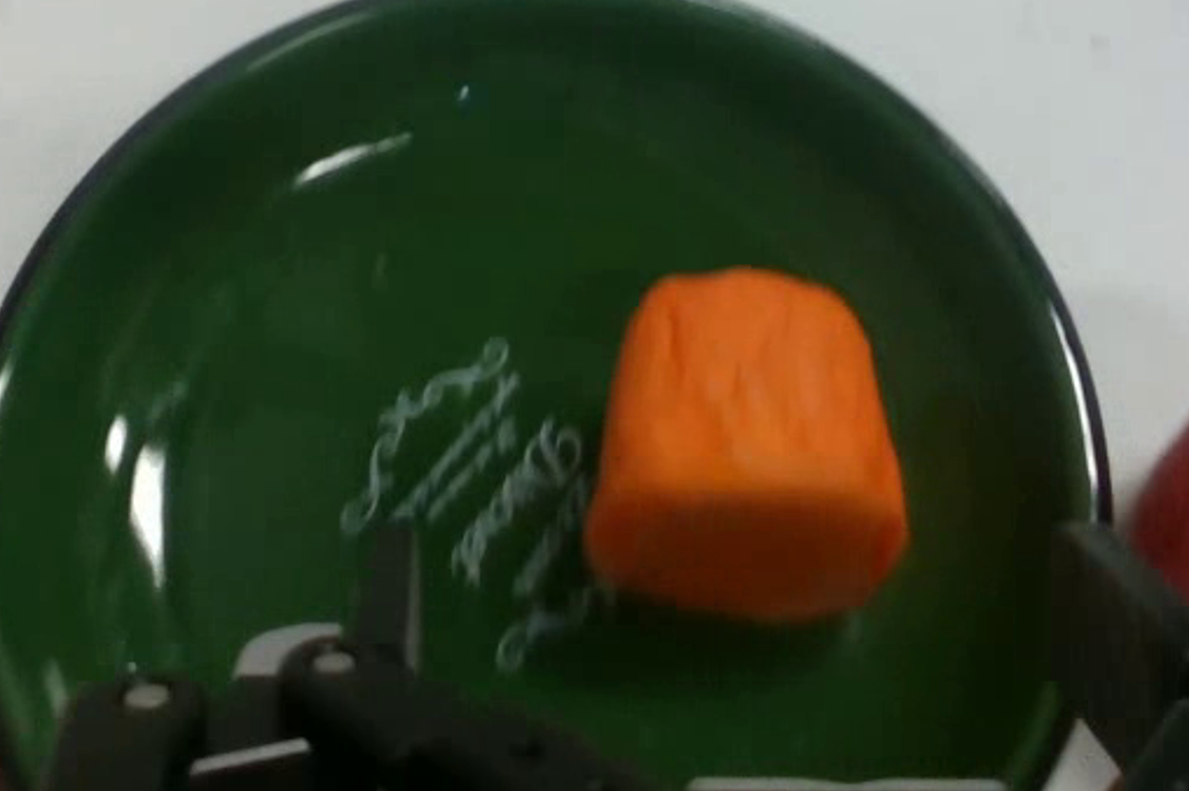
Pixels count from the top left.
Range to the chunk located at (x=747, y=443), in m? Approx. 0.240 m.
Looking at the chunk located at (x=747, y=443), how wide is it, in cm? Approx. 5.2 cm.
